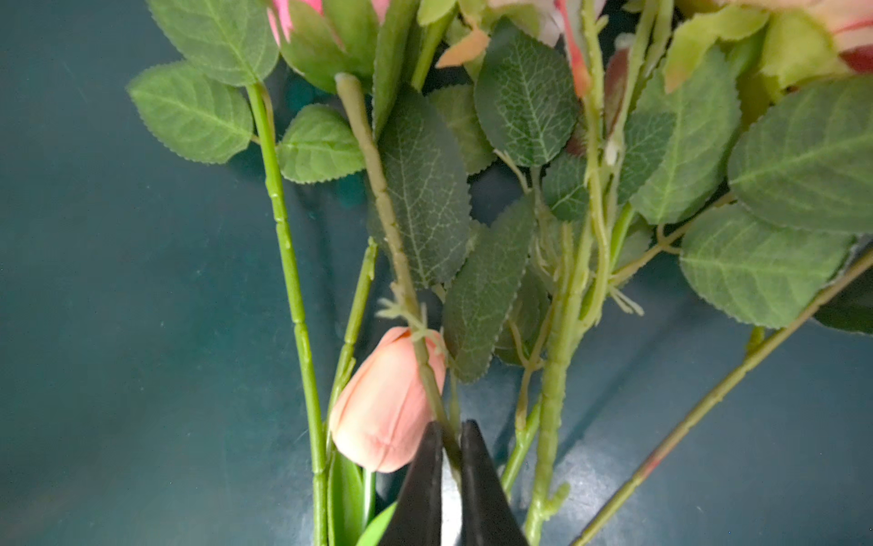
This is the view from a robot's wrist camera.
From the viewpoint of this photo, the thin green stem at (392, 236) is 4.1 inches away.
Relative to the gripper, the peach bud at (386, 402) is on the left.
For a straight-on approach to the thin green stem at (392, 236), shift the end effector 0.7 inches left and 2.0 inches up.
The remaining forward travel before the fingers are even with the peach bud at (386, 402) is 0.3 inches.
